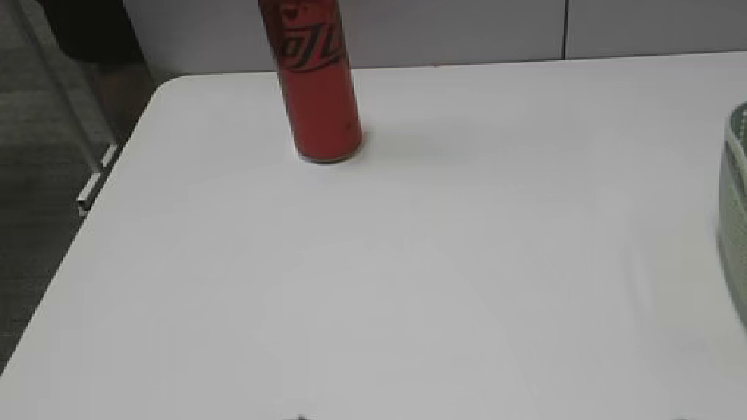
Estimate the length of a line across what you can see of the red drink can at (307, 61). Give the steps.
Physical size ~ 5.3 cm
Edge pixels: (276, 68), (348, 54)
Apparent size = sqrt((348 - 276)**2 + (68 - 54)**2) = 73 px
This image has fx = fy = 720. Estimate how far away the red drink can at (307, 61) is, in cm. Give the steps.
Depth = focal length * physical size / apparent size = 720 * 5.3 / 73 = 52.3 cm
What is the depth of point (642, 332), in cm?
46.3
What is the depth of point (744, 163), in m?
0.41
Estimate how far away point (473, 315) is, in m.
0.47
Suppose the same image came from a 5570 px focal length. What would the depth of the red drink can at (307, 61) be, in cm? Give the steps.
Depth = focal length * physical size / apparent size = 5570 * 5.3 / 73 = 404.4 cm
